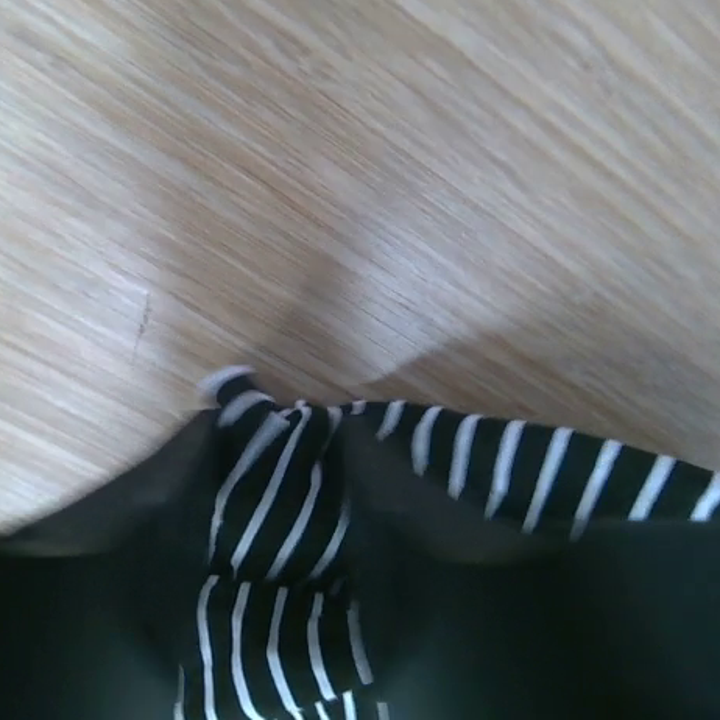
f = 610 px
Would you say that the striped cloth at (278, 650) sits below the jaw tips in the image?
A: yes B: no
A: yes
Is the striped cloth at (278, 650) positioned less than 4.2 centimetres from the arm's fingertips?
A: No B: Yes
A: No
